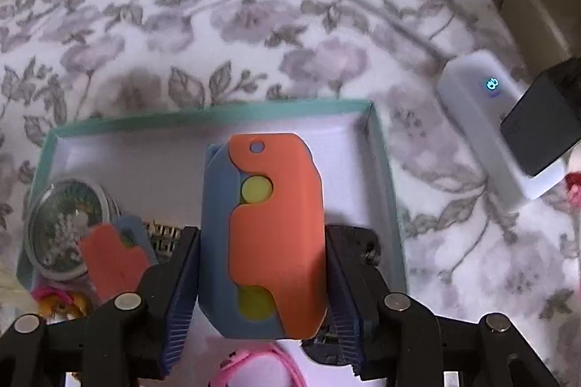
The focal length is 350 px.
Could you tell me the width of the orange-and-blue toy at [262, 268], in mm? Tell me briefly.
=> A grasp on the orange-and-blue toy at [262, 268] requires a jaw opening of about 40mm.
